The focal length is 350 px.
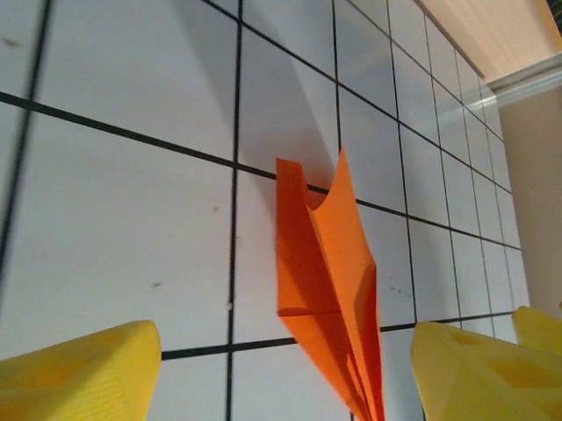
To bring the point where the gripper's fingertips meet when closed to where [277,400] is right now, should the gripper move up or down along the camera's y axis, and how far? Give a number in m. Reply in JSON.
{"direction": "down", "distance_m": 0.071}

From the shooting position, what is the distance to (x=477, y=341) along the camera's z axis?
0.077 m

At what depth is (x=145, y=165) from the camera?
0.165 meters

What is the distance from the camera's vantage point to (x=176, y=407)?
0.154m

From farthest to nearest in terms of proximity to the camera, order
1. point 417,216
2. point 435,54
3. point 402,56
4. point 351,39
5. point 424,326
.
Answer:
point 435,54
point 402,56
point 417,216
point 351,39
point 424,326

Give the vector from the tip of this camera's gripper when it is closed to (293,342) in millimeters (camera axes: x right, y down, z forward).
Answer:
(7, 44, 115)

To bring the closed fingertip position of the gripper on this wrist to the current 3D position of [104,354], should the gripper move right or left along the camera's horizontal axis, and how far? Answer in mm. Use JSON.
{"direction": "left", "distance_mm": 38}

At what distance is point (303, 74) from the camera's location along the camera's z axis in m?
0.260

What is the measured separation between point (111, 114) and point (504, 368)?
17.0 cm

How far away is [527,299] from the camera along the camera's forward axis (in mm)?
562

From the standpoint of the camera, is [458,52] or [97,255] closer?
[97,255]

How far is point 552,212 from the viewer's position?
1.983 ft

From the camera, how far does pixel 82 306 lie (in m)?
0.137

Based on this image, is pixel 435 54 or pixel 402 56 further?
pixel 435 54

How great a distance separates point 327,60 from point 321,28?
29 mm

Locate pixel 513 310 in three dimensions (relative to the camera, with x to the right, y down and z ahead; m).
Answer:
(0.342, 0.144, 0.502)

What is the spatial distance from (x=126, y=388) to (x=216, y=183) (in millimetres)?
127

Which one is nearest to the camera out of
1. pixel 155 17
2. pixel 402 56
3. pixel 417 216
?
pixel 155 17

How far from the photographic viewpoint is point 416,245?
0.335m

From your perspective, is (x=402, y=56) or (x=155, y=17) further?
(x=402, y=56)

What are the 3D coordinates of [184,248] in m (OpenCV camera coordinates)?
(-0.047, 0.018, 0.171)

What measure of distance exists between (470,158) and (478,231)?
0.106 m

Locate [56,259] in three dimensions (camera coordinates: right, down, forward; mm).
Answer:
(-87, 18, 134)

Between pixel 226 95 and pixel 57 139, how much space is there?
97 mm

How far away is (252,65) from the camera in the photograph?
8.89 inches

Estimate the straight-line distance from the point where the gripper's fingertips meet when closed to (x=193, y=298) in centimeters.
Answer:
8.8

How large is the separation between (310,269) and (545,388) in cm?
16.8
